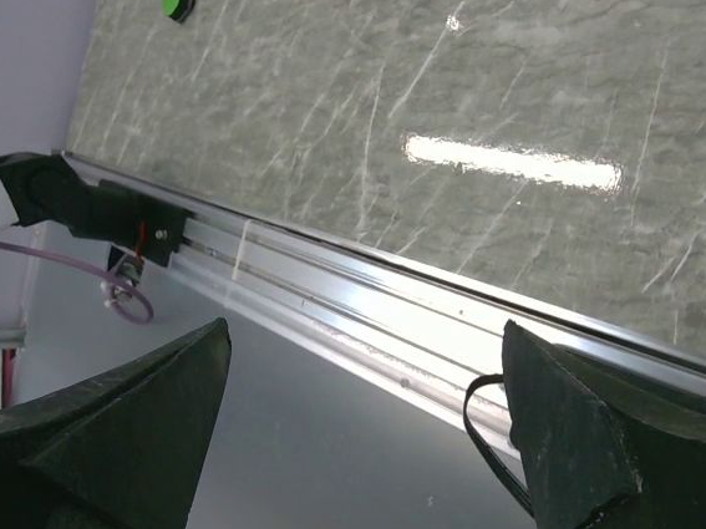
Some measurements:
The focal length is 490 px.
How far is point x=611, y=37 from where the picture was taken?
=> 11.5 inches
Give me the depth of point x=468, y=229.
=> 13.4 inches
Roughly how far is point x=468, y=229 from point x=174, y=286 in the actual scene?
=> 14.1 inches
